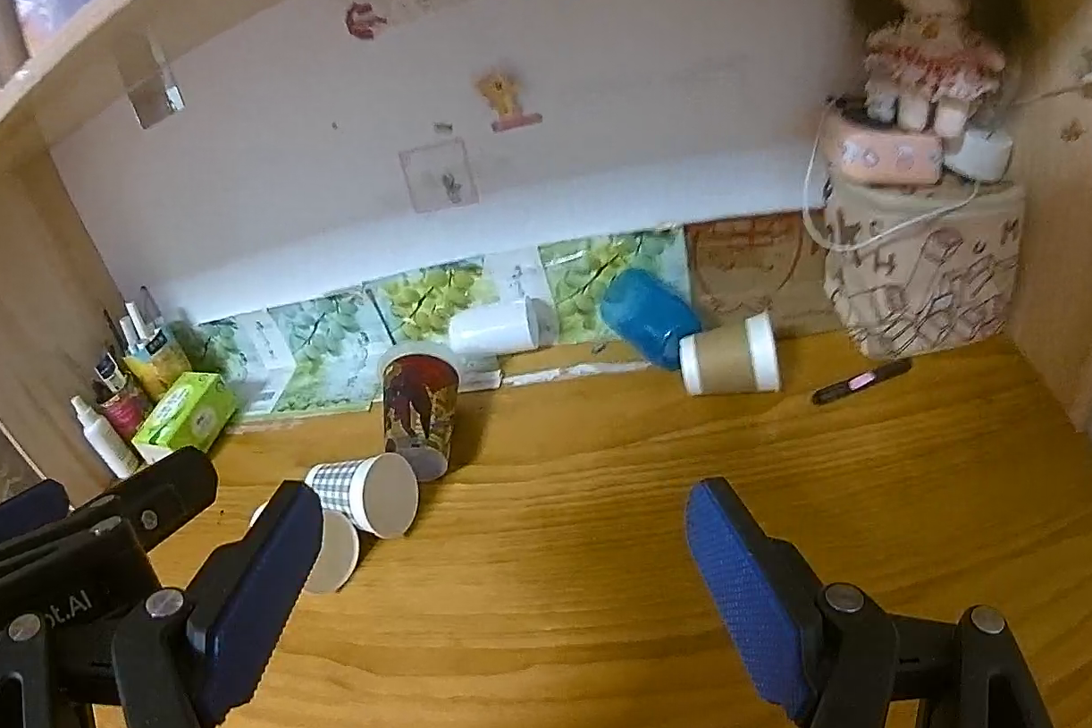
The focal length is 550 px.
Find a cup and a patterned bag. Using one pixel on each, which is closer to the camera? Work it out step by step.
Cup: pixel (420, 374), depth ~ 50.4 cm
Patterned bag: pixel (932, 289), depth ~ 38.7 cm
Depths: 38.7 < 50.4
Closer to the camera: patterned bag
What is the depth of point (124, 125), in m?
0.532
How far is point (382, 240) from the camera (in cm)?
59.8
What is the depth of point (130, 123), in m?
0.531
